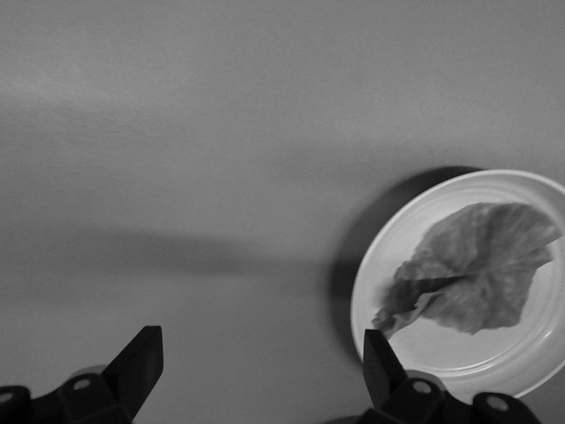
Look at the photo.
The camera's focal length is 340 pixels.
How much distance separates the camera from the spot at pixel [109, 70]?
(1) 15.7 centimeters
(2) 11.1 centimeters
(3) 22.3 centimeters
(3)
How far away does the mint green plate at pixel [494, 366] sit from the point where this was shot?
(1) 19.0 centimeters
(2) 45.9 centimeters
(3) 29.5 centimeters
(3)
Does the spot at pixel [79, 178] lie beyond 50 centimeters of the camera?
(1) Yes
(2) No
(2)
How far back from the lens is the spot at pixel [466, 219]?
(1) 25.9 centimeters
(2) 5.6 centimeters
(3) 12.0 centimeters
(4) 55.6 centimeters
(1)
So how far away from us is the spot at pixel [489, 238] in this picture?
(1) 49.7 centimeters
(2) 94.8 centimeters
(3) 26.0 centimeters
(3)
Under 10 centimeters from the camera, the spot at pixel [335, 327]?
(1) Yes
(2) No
(2)
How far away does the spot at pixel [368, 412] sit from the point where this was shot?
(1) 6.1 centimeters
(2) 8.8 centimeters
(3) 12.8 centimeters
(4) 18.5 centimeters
(2)
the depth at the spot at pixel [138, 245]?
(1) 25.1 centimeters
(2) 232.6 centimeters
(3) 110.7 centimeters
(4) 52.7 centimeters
(1)
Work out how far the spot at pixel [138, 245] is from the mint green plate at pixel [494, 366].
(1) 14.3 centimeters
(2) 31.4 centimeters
(2)
